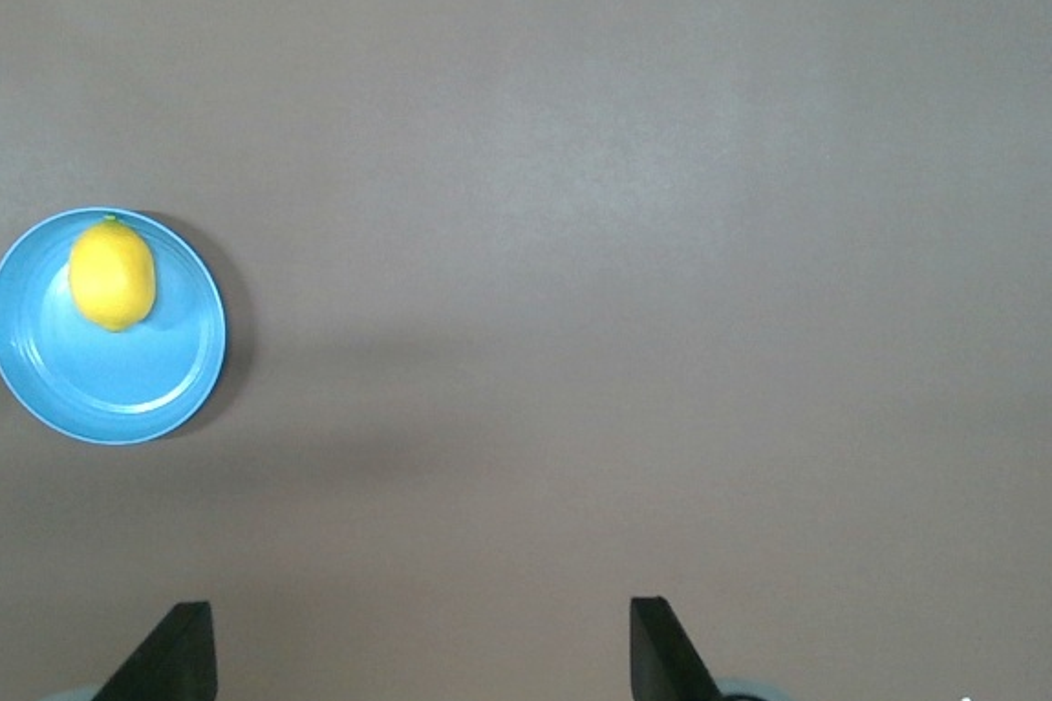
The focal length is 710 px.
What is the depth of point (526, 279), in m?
0.60
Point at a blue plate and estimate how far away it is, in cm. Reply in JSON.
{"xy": [110, 388], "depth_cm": 60.5}
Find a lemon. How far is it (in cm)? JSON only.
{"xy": [110, 260], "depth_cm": 54.4}
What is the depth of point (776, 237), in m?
0.59
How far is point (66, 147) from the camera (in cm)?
58.5
